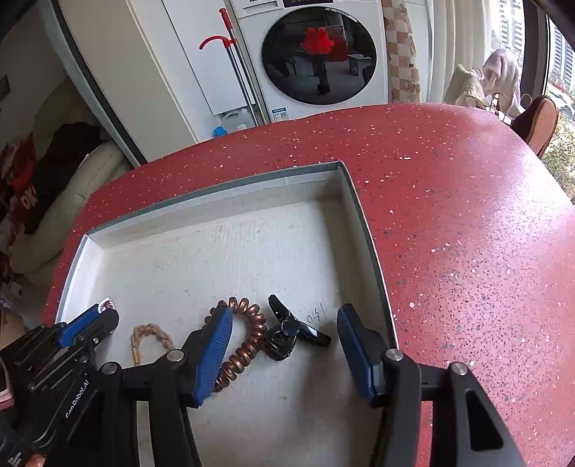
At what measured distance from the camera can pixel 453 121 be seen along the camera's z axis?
23.5cm

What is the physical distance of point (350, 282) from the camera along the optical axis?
0.470 ft

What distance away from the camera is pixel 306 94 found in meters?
0.95

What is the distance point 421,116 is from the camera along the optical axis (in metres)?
0.25

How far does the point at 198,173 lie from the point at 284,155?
106 millimetres

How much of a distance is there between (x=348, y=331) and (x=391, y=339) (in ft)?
0.07

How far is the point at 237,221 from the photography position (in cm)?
19.6

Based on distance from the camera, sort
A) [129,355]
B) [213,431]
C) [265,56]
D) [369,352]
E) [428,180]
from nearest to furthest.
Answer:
1. [369,352]
2. [213,431]
3. [129,355]
4. [428,180]
5. [265,56]

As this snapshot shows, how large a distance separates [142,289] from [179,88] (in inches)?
33.31

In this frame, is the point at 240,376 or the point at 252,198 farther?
the point at 252,198

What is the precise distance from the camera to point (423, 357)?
0.11 metres

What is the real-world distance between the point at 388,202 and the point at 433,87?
105.4cm

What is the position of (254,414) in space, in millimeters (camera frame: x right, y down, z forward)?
(-19, 103, 105)

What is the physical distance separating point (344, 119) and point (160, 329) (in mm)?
297

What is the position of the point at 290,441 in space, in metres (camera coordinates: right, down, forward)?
(0.002, 0.114, 0.092)

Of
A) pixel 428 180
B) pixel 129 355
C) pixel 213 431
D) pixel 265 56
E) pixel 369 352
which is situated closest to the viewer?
pixel 369 352

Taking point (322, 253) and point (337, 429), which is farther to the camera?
point (322, 253)

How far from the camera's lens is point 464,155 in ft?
0.64

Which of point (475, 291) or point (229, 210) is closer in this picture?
point (475, 291)

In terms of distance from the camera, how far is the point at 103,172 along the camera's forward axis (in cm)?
68.9

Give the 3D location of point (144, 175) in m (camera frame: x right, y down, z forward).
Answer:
(-0.221, -0.095, 0.311)

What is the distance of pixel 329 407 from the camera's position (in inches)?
3.96

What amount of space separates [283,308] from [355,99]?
1.12 metres
